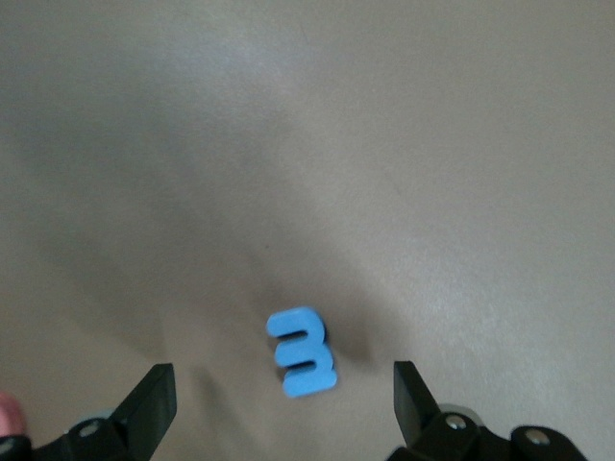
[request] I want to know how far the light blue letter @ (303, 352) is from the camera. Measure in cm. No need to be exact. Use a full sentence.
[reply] The light blue letter @ (303, 352) lies at roughly 16 cm from the camera.
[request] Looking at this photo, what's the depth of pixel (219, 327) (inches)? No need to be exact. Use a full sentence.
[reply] The estimated depth of pixel (219, 327) from the camera is 7 in.
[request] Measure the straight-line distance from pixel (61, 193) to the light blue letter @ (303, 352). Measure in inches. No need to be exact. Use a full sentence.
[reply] The straight-line distance between pixel (61, 193) and the light blue letter @ (303, 352) is 5 in.
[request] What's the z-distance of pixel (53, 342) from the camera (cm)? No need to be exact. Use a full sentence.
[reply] Pixel (53, 342) sits 17 cm from the camera.
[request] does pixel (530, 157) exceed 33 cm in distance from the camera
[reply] nope
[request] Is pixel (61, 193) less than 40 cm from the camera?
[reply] yep
